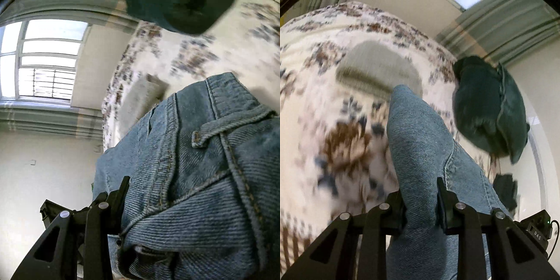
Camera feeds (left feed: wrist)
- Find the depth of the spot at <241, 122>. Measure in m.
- Roughly 0.060 m from the viewpoint.
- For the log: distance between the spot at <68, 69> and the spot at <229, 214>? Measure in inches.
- About 81.8 in, straight-line.
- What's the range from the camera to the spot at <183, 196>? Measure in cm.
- Looks like 6.0 cm.
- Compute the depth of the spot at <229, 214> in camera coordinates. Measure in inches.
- 1.5 in, roughly.
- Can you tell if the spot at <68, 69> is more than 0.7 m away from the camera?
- Yes.
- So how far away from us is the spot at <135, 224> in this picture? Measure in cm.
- I'd estimate 6.3 cm.
